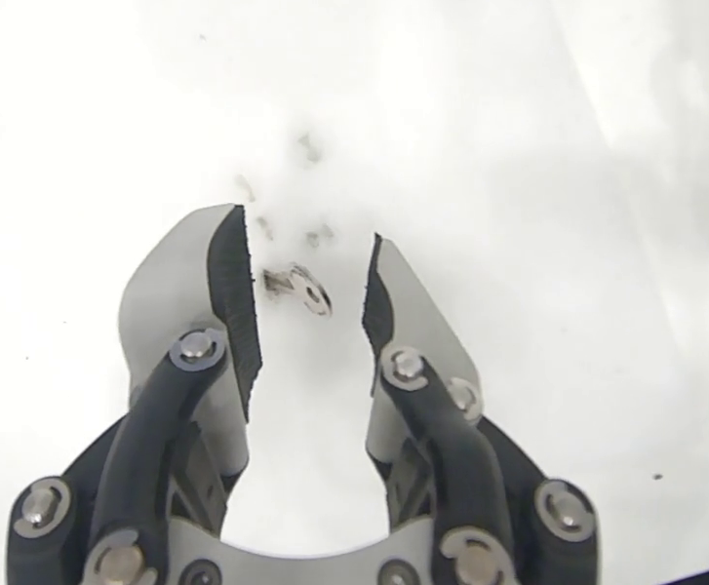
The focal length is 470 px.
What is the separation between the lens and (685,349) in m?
0.174

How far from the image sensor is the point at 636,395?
0.182 meters

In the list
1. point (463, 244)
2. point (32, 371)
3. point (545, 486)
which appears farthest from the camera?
point (32, 371)

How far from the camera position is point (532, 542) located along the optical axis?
0.248 feet

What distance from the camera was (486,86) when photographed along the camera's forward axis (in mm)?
142

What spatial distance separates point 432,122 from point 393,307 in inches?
2.91

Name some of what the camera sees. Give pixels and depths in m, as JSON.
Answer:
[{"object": "small silver key", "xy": [299, 289], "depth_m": 0.169}]

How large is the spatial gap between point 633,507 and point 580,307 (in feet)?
0.314

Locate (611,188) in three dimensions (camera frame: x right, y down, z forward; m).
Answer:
(0.083, -0.033, 0.153)

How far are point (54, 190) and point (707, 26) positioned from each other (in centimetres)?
21.9

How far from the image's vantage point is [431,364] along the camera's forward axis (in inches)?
3.61

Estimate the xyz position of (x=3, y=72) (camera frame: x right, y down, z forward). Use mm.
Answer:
(-120, -75, 142)

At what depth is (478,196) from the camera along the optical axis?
0.510 feet

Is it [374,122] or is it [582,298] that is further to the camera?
[582,298]

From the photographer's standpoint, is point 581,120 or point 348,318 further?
point 348,318

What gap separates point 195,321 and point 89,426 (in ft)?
0.493

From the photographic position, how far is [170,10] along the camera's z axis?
13.4 cm

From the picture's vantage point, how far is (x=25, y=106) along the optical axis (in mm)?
147
